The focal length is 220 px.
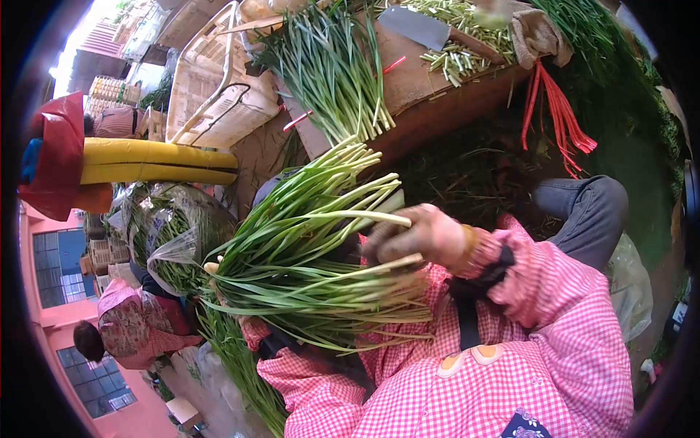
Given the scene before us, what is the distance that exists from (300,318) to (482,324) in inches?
10.25

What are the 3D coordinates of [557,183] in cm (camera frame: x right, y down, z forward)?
(43.5, -7.9, 33.7)

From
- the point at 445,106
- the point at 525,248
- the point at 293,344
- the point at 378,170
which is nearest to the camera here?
the point at 525,248

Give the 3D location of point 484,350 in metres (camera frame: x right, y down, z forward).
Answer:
(0.138, 0.141, 0.183)

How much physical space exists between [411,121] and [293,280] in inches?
15.65

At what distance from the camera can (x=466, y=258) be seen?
0.225m

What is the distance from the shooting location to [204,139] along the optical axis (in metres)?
0.785

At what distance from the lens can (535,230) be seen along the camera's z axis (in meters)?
0.578

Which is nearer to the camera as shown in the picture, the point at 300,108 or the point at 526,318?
the point at 526,318

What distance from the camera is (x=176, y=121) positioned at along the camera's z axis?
0.688m

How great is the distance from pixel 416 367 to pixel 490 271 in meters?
0.142

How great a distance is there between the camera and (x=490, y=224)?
0.545m

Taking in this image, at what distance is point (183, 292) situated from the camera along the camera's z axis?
503 mm

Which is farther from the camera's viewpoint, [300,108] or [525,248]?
[300,108]

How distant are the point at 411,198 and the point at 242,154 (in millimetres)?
808

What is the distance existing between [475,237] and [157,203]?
33.60 inches

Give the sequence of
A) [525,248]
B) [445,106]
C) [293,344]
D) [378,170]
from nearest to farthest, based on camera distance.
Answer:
[525,248]
[293,344]
[445,106]
[378,170]

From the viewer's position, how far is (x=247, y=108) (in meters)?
0.685

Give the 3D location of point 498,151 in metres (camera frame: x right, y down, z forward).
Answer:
(0.418, -0.202, 0.544)

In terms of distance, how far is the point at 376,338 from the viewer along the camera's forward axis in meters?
0.323

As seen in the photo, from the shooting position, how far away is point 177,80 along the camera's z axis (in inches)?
26.22

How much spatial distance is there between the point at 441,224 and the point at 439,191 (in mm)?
379
